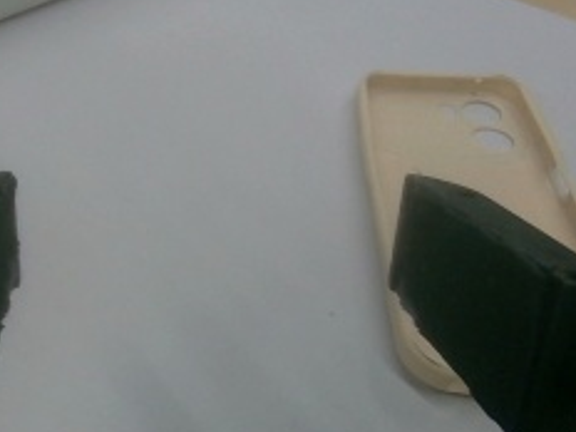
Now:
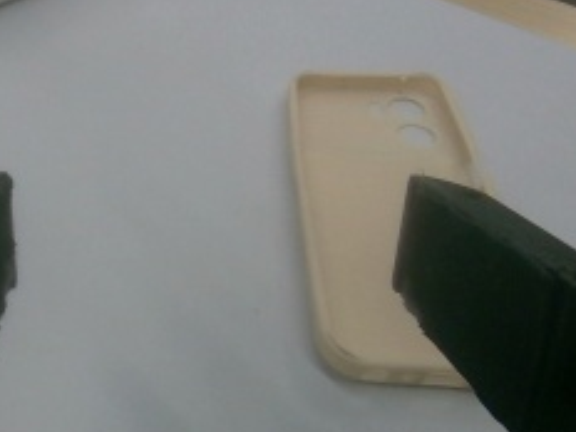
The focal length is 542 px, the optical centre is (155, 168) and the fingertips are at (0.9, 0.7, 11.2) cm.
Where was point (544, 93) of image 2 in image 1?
out of view
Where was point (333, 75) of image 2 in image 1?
[405, 76]
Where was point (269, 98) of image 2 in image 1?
[336, 97]
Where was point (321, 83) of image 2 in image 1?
[391, 83]
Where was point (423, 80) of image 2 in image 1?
[500, 83]
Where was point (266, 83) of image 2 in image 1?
[333, 82]
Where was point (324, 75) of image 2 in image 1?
[394, 75]
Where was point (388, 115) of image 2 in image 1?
[462, 118]
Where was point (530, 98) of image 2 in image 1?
out of view
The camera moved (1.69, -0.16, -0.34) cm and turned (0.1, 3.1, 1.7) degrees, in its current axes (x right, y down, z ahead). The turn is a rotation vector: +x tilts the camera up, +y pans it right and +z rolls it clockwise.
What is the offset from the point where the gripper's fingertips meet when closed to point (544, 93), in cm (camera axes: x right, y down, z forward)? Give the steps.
Match in image 1: out of view, so can't triangulate
Depth ~ 28.5 cm
Right of the camera ~ 20.7 cm
Down from the camera ~ -4.0 cm
Offset = (right, down, depth) - fingertips = (20.7, -4.0, 28.5) - (0.9, 0.7, 11.2) = (19.8, -4.7, 17.3) cm
Between the fingers? no
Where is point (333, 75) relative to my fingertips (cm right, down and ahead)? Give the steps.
Match in image 1: (405, 76)
Lens distortion: small
Without the rotation = (405, 76) rotated by (-0.1, -3.1, -1.7) degrees = (367, 72)
Shift in x = 367 - 333 = 34 px
Pixels from centre = 367 - 155 = 212 px
Depth = (focal length * move right - pixels from centre * move ahead) / shift = (542 * 1.69 - 212 * (-0.34)) / 34 = (915.98 - (-72.08)) / 34 = 988.06 / 34 = 29.1 cm
Right of the camera = (x - centre x) * depth / focal length = (333 - 155) * 29.1 / 542 = 9.6 cm
Down from the camera = (y - centre y) * depth / focal length = (75 - 168) * 29.1 / 542 = -5.0 cm
Offset = (right, down, depth) - fingertips = (9.6, -5.0, 29.1) - (0.9, 0.7, 11.2) = (8.7, -5.7, 17.9) cm
Between the fingers? no
